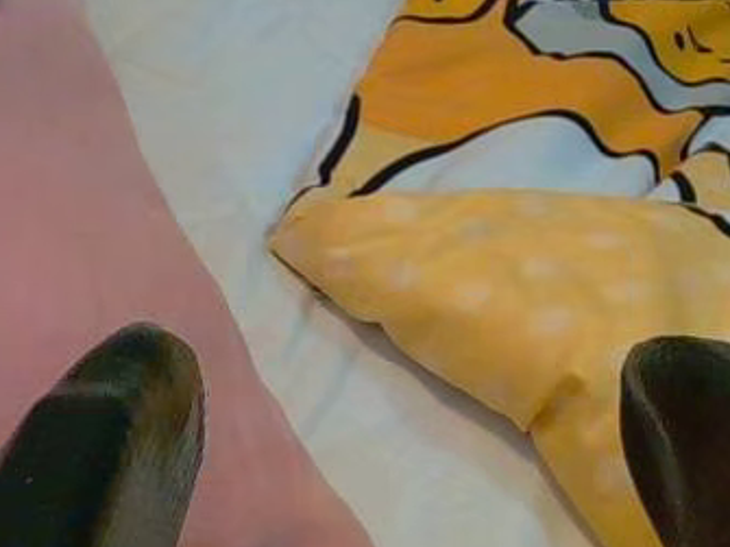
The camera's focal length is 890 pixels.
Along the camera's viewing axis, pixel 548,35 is 457 mm out.
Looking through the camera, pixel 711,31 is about 491 mm away.
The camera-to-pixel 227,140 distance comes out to 375 mm.
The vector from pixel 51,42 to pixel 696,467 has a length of 185 mm.
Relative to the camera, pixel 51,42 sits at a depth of 217 mm.
